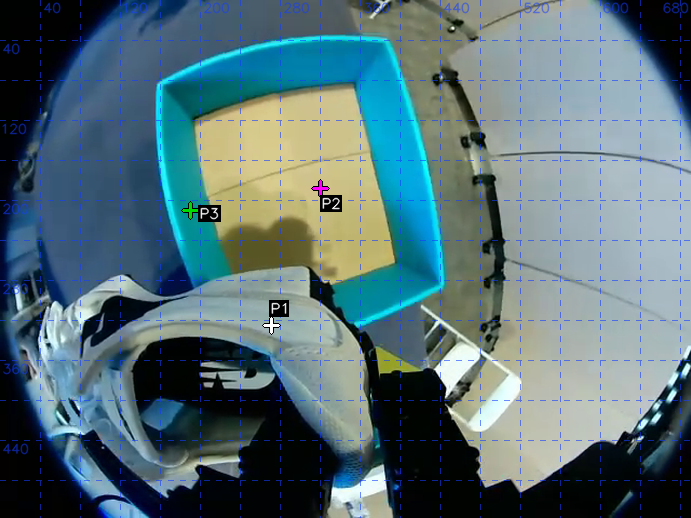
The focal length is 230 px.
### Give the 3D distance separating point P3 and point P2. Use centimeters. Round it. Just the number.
20

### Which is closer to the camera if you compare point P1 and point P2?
point P1

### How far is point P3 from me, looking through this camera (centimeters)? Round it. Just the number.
21

